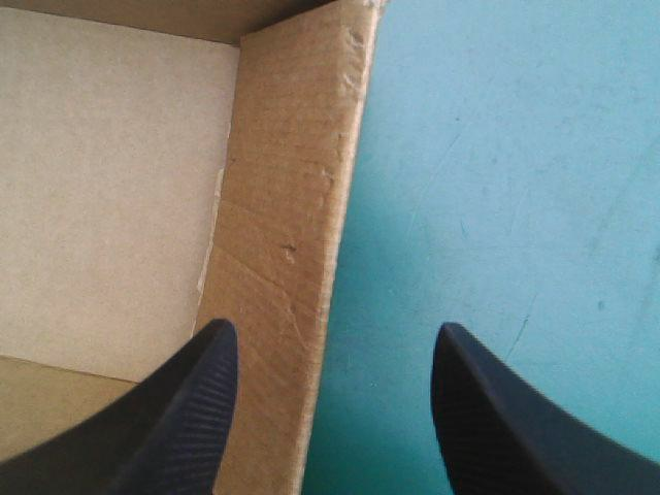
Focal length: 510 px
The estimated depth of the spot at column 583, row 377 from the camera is twenty-five centimetres.
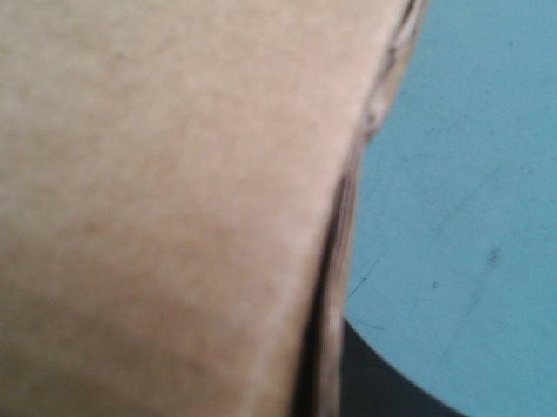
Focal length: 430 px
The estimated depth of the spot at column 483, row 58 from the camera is twenty-eight centimetres.
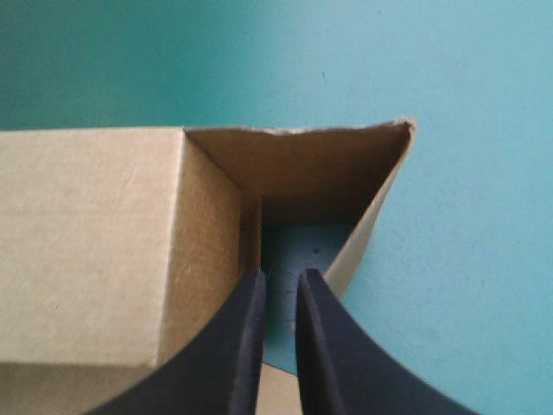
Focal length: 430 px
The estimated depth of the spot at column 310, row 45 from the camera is forty-two centimetres.
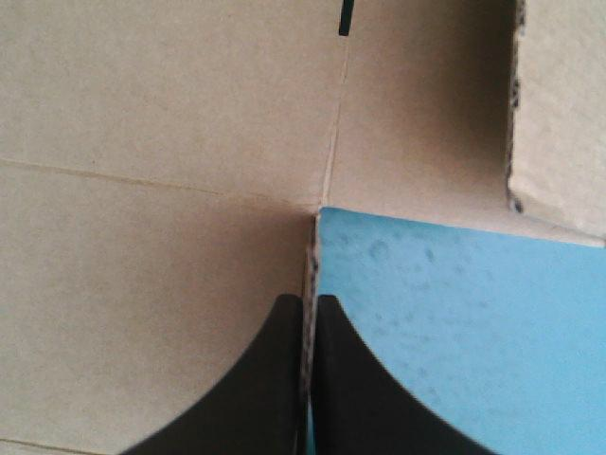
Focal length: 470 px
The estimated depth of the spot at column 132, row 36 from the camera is twenty centimetres.
